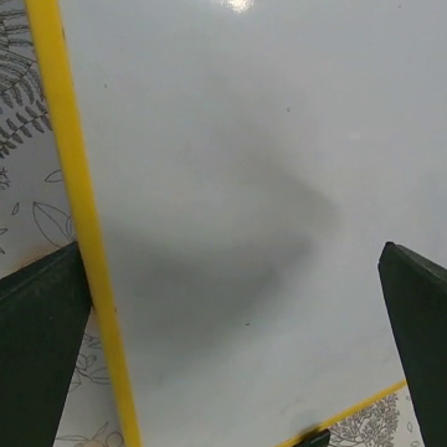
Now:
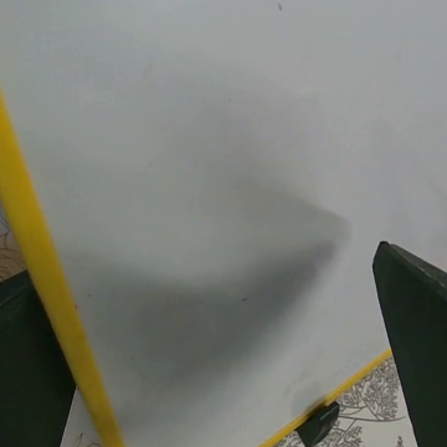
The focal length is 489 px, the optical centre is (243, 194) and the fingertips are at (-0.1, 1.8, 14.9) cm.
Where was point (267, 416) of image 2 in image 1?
[264, 431]
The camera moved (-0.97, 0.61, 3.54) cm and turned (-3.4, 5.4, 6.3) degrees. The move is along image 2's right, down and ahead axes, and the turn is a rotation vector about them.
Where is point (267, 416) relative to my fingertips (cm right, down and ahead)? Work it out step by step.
Same point in image 1: (264, 431)
Lens distortion: small
With the camera's turn undone = (264, 431) rotated by (3.4, -5.4, -6.3) degrees = (242, 395)
Shift in x = 242 − 267 = -25 px
Pixels from centre = 242 − 243 = -1 px
Depth = (focal length × move right − pixels from centre × move ahead) / shift = (489 × (-0.97) − (-1) × 3.54) / (-25) = (-474.33 − (-3.54)) / (-25) = -470.79 / (-25) = 18.8 cm
Right of the camera = (x − centre x) × depth / focal length = (267 − 243) × 18.8 / 489 = 0.9 cm
Down from the camera = (y − centre y) × depth / focal length = (416 − 194) × 18.8 / 489 = 8.5 cm
Offset = (right, down, depth) − fingertips = (0.9, 8.5, 18.8) − (-0.1, 1.8, 14.9) = (1.0, 6.7, 3.9) cm
Would closing now pinch that exact spot? no
